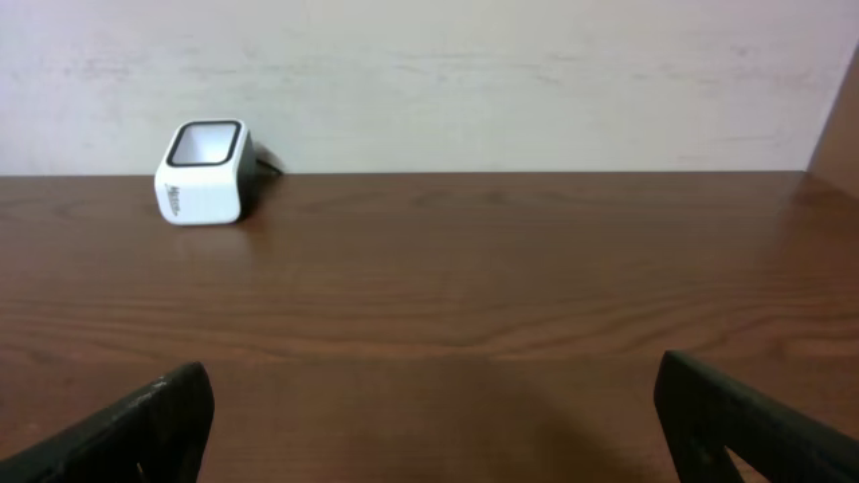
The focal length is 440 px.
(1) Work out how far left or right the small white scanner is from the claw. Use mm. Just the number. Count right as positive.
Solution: -236
